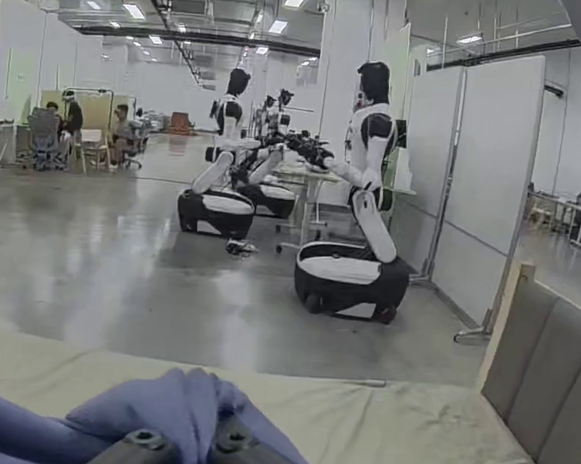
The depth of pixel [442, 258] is three hundred thirty-nine centimetres.
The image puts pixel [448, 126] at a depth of three hundred thirty-eight centimetres.
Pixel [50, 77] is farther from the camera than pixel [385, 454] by six hundred sixty centimetres.
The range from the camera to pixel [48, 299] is two hundred seventeen centimetres.
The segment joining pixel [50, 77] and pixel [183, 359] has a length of seven hundred ninety-nine centimetres.
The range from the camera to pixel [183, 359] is one hundred ninety centimetres.
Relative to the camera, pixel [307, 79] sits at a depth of eight hundred thirty-four centimetres.
